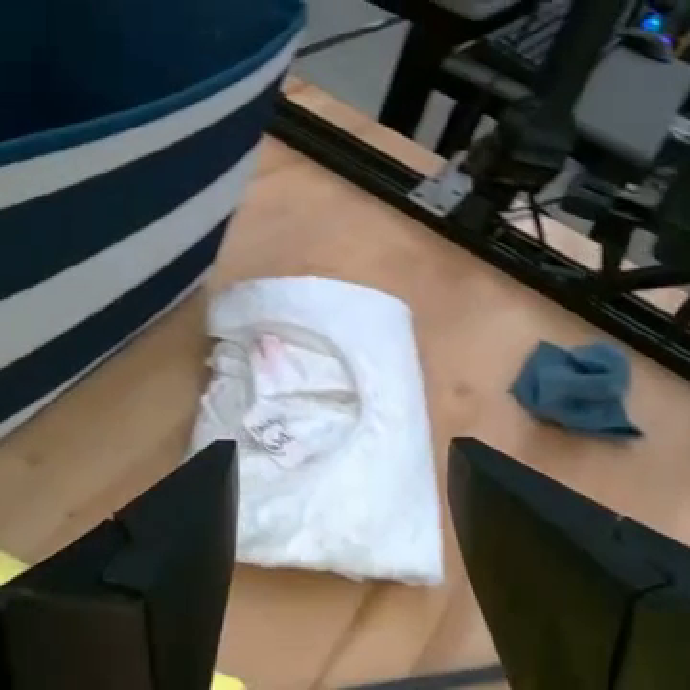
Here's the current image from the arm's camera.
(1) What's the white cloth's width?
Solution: 7.2 in
